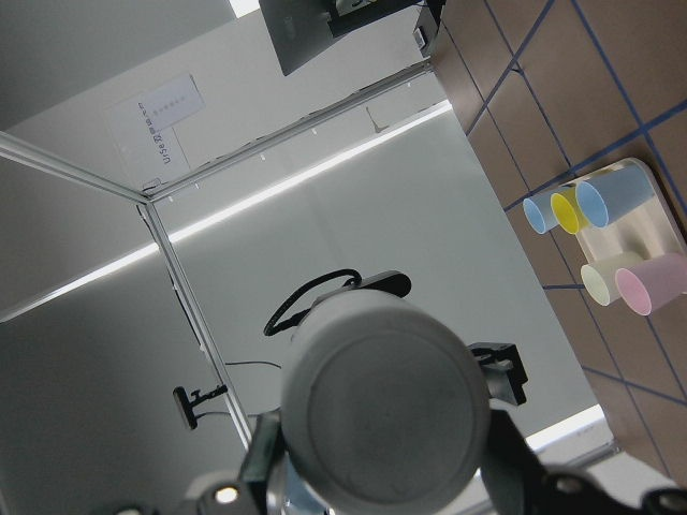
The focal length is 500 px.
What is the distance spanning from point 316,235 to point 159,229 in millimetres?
1201

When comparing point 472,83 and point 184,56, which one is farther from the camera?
point 184,56

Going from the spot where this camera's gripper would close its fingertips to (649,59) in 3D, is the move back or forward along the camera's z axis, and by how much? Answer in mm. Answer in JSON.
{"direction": "forward", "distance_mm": 453}

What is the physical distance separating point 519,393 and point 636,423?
1094mm

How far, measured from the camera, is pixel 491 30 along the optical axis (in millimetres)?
977

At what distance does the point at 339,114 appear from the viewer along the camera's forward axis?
4.847 ft

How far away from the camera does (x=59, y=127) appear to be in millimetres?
2763

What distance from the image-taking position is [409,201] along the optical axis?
2571mm

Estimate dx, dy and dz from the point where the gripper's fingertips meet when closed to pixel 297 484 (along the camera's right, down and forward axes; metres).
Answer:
(-0.059, 0.166, 0.332)

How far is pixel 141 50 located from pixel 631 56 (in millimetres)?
2742

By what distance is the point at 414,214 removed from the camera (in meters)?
2.566

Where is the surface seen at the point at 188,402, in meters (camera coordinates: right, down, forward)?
(-0.434, 0.402, 1.378)

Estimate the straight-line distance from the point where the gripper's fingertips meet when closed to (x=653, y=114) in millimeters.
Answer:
675

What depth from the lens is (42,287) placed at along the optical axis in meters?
2.694

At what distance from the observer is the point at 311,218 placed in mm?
2603

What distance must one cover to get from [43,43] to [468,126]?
8.680 feet

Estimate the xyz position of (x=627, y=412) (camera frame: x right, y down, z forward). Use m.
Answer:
(0.679, 0.374, 1.200)

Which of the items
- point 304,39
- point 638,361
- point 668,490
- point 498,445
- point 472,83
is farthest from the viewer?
point 304,39

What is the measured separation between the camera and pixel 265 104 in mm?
2693

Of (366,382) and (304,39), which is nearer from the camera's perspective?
(366,382)

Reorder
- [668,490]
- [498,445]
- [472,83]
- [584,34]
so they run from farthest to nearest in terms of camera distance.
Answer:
1. [472,83]
2. [584,34]
3. [498,445]
4. [668,490]

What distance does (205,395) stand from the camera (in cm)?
148.8

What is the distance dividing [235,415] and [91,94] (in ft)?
7.194

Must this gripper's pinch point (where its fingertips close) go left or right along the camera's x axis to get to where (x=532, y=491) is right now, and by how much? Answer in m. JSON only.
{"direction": "right", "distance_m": 0.030}

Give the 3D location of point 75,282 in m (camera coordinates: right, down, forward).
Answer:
(-1.450, 0.135, 2.678)

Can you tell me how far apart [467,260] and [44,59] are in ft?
8.483

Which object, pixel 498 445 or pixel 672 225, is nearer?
pixel 498 445
